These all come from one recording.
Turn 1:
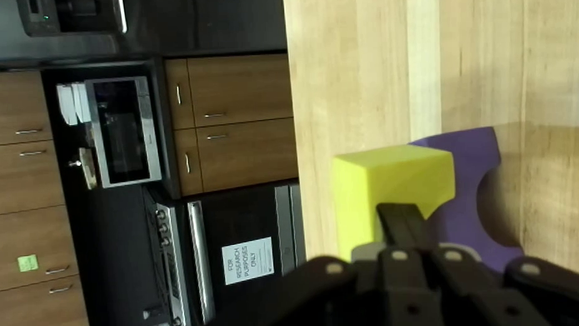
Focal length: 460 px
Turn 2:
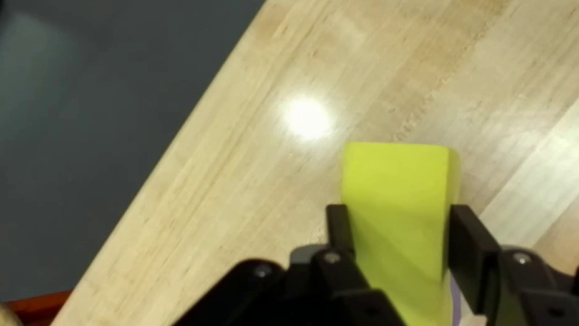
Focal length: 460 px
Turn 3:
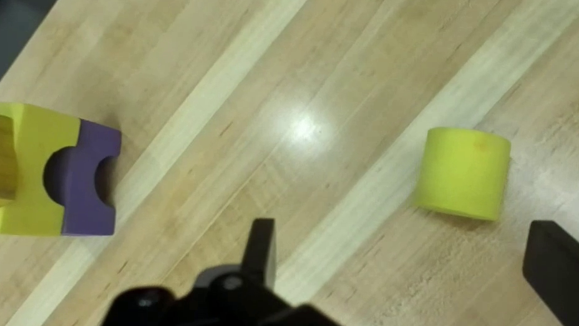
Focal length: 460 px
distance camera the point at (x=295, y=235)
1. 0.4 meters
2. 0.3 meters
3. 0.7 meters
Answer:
2
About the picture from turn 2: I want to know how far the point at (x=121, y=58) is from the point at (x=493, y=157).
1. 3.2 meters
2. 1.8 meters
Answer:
2
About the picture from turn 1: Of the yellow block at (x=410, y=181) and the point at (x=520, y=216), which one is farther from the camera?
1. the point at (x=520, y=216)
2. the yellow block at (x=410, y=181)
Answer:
1
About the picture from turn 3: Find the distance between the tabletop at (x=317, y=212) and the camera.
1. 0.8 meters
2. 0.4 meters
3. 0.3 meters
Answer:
3
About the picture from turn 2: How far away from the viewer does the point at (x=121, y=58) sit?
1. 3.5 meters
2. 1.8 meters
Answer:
2
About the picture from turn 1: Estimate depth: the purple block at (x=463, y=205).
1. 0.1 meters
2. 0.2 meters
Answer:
2
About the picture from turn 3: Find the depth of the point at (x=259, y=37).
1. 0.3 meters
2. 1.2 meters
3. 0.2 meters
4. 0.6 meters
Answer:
1
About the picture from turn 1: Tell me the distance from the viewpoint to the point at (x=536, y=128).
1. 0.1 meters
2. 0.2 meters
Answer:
2
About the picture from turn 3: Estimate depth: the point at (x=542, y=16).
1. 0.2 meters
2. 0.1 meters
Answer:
1
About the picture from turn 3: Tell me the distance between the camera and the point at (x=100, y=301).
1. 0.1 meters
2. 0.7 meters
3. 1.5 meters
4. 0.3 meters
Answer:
4
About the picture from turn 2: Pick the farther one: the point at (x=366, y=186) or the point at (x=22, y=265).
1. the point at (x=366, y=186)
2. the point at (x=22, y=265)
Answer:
2
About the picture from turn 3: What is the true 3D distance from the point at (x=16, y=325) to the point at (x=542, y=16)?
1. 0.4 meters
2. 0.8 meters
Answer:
1
